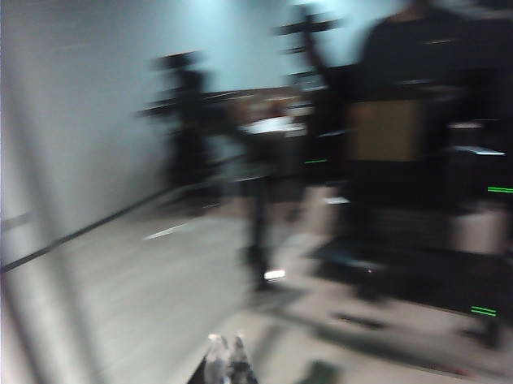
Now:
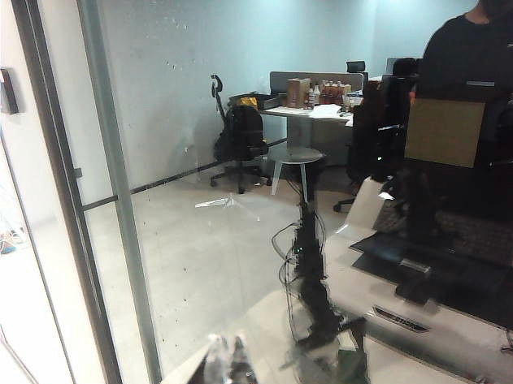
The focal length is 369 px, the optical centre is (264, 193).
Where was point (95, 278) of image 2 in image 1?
[34, 336]
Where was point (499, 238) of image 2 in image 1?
[443, 225]
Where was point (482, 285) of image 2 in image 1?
[433, 273]
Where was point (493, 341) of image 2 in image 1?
[451, 326]
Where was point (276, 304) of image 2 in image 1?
[240, 327]
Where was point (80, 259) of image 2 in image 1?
[14, 319]
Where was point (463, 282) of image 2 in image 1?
[416, 274]
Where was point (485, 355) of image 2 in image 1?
[446, 341]
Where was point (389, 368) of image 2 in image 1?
[359, 372]
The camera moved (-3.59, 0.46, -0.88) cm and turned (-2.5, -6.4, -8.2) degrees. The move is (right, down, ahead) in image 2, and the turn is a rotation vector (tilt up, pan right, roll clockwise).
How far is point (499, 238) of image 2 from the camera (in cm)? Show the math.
Same point in image 1: (443, 225)
Lens distortion: small
Corrected for the turn = (443, 225) rotated by (2.5, 6.4, 8.2) degrees = (490, 240)
Shift in x = 490 - 499 = -9 px, too small to triangulate
Depth ≈ 119.3 cm
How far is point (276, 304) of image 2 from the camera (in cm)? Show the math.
Same point in image 1: (240, 327)
Lens distortion: small
Corrected for the turn = (240, 327) rotated by (2.5, 6.4, 8.2) degrees = (264, 307)
Shift in x = 264 - 276 = -12 px
Pixels from centre = 264 - 264 = 0 px
Depth = (focal length * move right - pixels from centre * move ahead) / shift = (369 * (-3.59) - 0 * (-0.88)) / (-12) = (-1324.71 - 0) / (-12) = -1324.71 / (-12) = 110.4 cm
